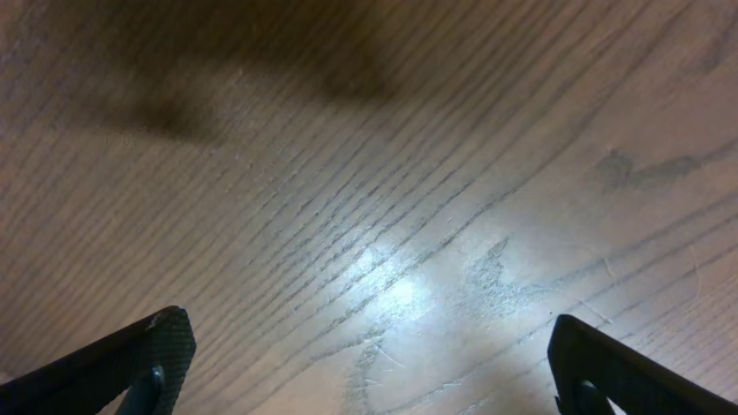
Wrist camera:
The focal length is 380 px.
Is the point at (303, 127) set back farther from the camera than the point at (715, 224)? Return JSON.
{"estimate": false}
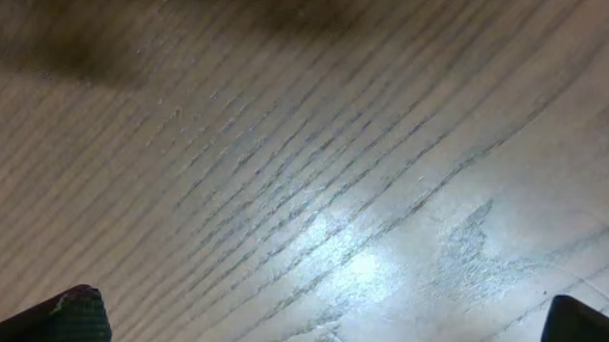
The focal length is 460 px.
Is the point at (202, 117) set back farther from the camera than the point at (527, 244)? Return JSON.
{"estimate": false}
